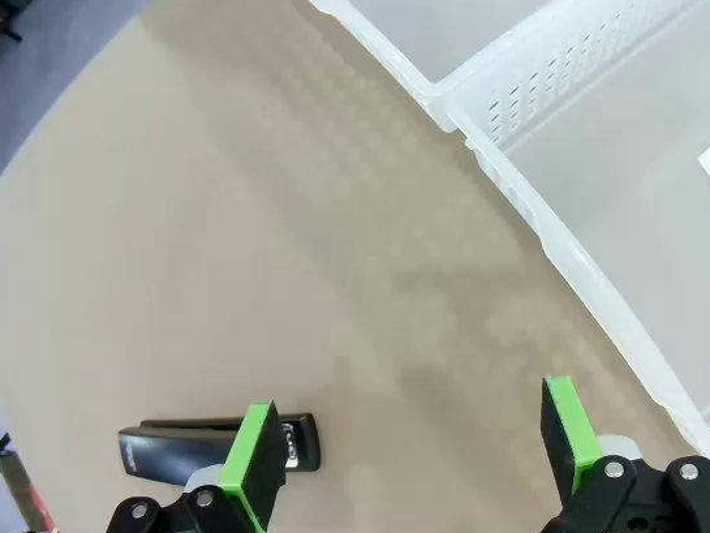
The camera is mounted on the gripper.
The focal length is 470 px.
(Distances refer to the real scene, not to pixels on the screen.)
Prompt: The spot at (29, 331) from the spot at (280, 214), distance? Tell me briefly.
Response: Around 24.8 centimeters, point to point.

Prompt: How far does the spot at (348, 159) lie from the point of view of this shot? Answer in a sentence.
Response: The camera is 26.5 centimeters from the spot at (348, 159).

Prompt: depth of the spot at (29, 331)
Answer in a sentence.
Response: The spot at (29, 331) sits about 32.4 centimeters away.

Prompt: Checking: how far is the spot at (267, 395) from my camera right now? Tell me briefly.
Response: Depth: 26.4 centimeters.

